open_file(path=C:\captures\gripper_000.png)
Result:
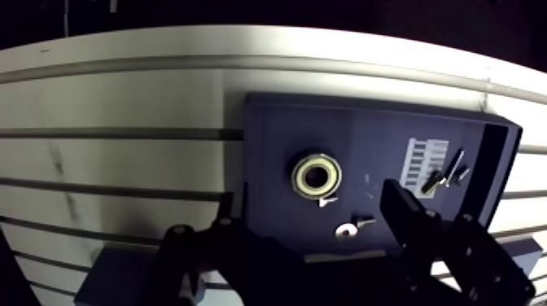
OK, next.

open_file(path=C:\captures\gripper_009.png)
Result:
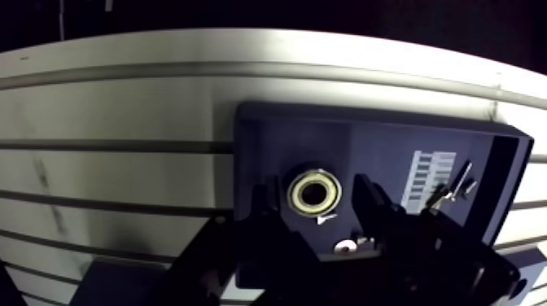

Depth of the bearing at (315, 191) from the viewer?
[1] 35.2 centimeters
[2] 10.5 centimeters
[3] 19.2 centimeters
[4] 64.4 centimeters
3

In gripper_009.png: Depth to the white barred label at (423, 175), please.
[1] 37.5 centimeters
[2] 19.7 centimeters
2

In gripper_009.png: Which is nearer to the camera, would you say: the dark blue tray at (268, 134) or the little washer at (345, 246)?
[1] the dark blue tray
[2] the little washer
1

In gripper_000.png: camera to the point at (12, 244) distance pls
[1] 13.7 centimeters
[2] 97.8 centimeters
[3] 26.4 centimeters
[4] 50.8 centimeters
3

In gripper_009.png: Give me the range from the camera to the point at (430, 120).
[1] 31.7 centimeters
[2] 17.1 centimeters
2

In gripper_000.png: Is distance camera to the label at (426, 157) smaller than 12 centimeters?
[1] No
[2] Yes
1

